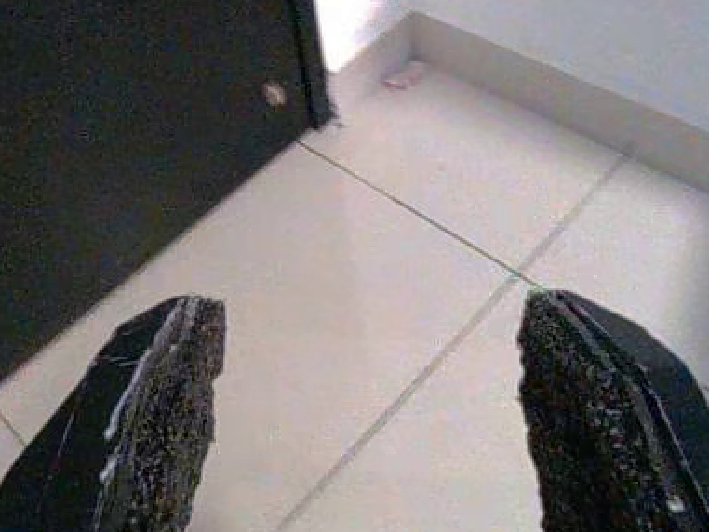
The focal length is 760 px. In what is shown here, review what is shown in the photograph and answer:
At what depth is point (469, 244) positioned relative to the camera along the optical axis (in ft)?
3.361

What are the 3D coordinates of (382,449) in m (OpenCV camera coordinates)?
(0.030, 0.205, 0.872)

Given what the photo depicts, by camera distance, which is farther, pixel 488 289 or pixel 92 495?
pixel 488 289

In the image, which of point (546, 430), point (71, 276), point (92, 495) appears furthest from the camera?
point (71, 276)

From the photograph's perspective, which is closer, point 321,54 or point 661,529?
point 661,529

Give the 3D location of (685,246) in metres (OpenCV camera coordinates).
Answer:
(0.418, -0.028, 0.994)

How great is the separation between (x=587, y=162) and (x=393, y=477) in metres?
0.529

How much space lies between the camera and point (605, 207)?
3.407 ft

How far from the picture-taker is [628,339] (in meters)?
0.091

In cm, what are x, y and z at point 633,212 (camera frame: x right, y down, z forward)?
(36.8, -7.3, 103.1)

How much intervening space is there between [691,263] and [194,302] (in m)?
0.981

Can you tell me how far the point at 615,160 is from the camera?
1.084 metres

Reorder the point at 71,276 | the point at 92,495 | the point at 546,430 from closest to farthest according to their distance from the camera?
1. the point at 92,495
2. the point at 546,430
3. the point at 71,276

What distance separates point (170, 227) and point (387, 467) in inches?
17.46

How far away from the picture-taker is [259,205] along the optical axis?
1096 mm

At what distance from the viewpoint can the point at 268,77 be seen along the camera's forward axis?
1025 mm

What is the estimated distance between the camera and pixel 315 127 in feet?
3.820

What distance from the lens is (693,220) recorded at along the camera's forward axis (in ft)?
3.331

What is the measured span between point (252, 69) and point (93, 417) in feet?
3.174

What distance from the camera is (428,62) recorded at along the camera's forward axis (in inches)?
48.43

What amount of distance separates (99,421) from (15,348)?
95.9cm

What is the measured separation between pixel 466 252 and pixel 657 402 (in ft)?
3.099
